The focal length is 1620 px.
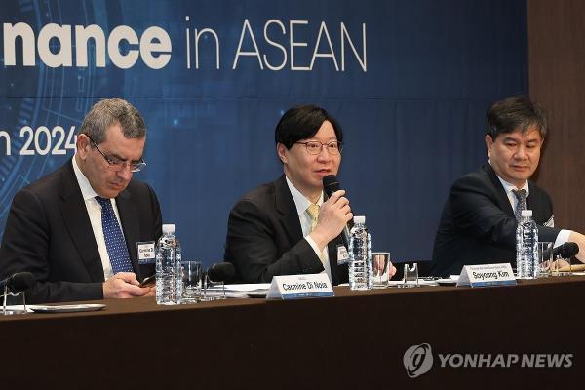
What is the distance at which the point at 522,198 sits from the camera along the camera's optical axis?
710 cm

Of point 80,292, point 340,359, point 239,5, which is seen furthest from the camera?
point 239,5

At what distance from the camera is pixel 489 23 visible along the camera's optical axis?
9.74m

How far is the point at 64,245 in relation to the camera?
581cm

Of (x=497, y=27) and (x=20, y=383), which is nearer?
(x=20, y=383)

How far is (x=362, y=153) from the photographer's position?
929cm

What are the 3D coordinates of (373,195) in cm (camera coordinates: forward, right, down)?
(935, 47, 0)

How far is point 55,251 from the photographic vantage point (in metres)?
5.80

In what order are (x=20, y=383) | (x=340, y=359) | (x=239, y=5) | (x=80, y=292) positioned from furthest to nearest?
(x=239, y=5)
(x=80, y=292)
(x=340, y=359)
(x=20, y=383)

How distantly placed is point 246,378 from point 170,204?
4.42 m

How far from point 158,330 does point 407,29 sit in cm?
563

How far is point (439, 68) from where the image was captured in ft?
31.3

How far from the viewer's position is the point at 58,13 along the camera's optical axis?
8.03 meters

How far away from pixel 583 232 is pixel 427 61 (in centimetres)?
151

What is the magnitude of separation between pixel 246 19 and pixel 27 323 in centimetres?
512

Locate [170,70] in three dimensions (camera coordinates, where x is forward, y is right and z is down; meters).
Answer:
(8.49, -0.64, -0.65)

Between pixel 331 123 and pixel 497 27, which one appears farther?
pixel 497 27

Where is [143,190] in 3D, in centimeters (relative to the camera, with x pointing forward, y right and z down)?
(647, -59, -2)

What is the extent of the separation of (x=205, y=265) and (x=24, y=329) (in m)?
4.97

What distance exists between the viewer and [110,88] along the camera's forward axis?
27.0ft

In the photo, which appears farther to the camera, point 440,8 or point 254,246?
point 440,8

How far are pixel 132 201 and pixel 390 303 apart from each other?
197 cm

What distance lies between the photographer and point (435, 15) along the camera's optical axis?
9.54 metres
